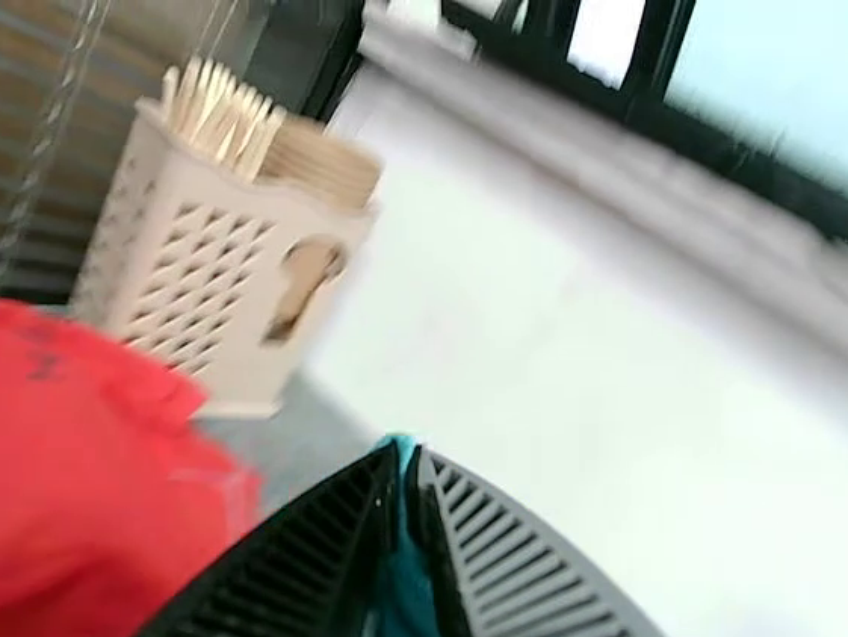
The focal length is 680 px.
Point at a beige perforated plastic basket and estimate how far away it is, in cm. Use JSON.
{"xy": [210, 271], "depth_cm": 39.9}
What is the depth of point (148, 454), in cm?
34.1
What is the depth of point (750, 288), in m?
0.44
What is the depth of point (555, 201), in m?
0.51
